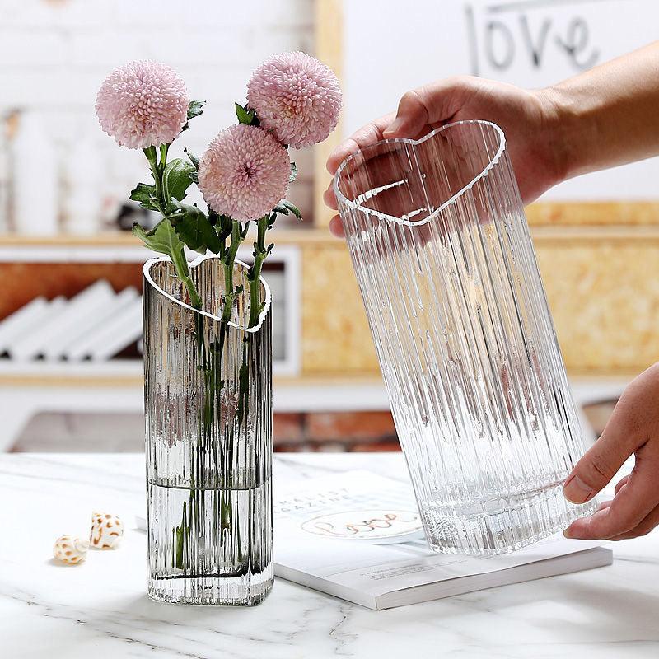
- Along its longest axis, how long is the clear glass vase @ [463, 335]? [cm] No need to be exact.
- 22 cm
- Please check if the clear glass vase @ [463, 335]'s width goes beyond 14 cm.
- No
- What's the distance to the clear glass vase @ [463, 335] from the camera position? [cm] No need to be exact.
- 74 cm
